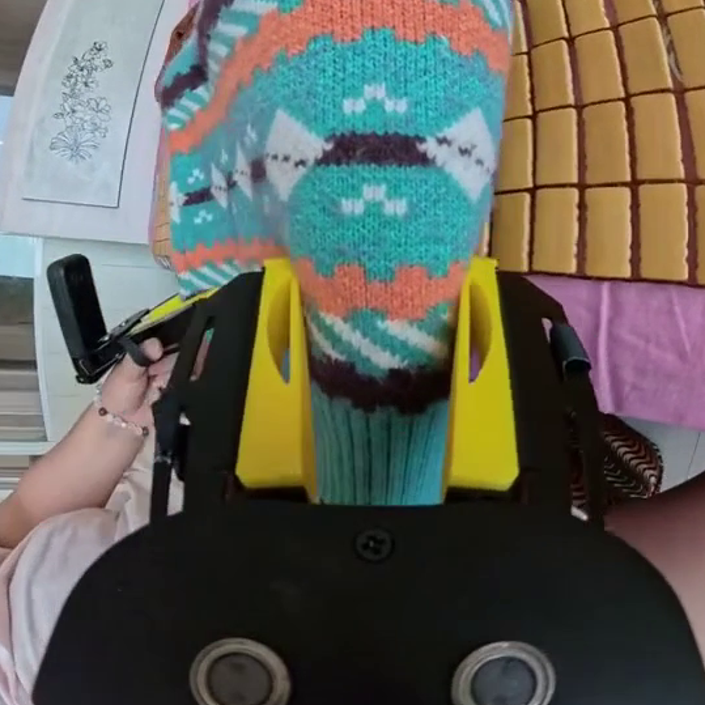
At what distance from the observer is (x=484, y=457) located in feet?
0.220

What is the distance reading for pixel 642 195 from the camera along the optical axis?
0.111 meters

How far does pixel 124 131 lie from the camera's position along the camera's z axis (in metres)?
0.911

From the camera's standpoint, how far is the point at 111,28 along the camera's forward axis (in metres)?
0.730

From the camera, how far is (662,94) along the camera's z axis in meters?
0.091

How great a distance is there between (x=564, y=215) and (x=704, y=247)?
0.212ft

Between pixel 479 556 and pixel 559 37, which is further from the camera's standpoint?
pixel 559 37

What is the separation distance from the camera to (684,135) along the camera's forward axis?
9.0 cm

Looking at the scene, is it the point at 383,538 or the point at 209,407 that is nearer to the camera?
the point at 383,538

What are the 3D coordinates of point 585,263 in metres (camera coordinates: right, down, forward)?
(0.102, -0.034, 0.137)

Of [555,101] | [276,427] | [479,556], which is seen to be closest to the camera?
[479,556]

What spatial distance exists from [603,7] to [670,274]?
0.134 metres

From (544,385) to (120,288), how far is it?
1.474 meters

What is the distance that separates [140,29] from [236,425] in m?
1.446

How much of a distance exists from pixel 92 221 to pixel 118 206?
0.102 meters

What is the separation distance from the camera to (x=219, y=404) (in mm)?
77

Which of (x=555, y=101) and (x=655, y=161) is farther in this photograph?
(x=555, y=101)

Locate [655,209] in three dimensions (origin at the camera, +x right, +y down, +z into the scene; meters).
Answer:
(0.123, -0.050, 0.108)

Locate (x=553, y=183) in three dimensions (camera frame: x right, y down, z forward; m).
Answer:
(0.094, -0.074, 0.141)

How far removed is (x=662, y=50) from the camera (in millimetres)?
82

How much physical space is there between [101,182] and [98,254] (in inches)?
11.10

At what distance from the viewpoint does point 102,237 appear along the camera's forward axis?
100.2cm

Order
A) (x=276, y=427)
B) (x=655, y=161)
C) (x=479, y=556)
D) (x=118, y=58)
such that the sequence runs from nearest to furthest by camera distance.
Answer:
1. (x=479, y=556)
2. (x=276, y=427)
3. (x=655, y=161)
4. (x=118, y=58)
